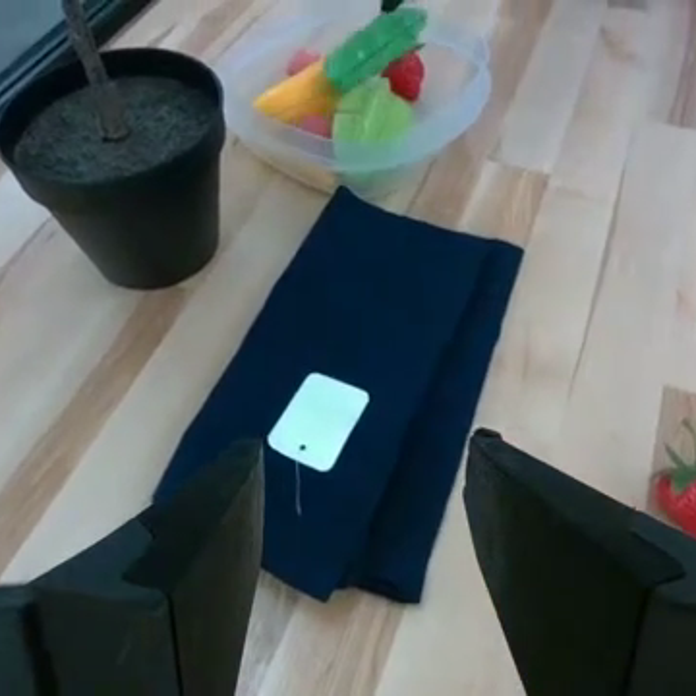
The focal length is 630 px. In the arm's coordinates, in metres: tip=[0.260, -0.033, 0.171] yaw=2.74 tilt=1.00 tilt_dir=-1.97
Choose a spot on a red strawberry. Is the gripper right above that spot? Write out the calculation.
Red strawberry: pixel (405, 70)
Spot straight below the gripper: (332, 672)
Offset right in the picture ≈ 0.063 m
Offset up in the picture ≈ 0.389 m
Picture right, in the arm's axes = (cos(yaw), sin(yaw)) = (cos(2.74), sin(2.74)) = (-0.920, 0.391)
Picture up, in the arm's axes = (-sin(yaw), cos(yaw)) = (-0.391, -0.920)
Move = offset right × picture right + offset up × picture up = 0.063 × (-0.920, 0.391) + 0.389 × (-0.391, -0.920) = (-0.210, -0.333) m
New position = tip + move = (0.260, -0.033) + (-0.210, -0.333) = (0.050, -0.366) m
Length of the move = √((-0.210)² + (-0.333)²) = 0.394 m
Lined up (within 0.02 m)? 0.394 ≥ 0.02, so no
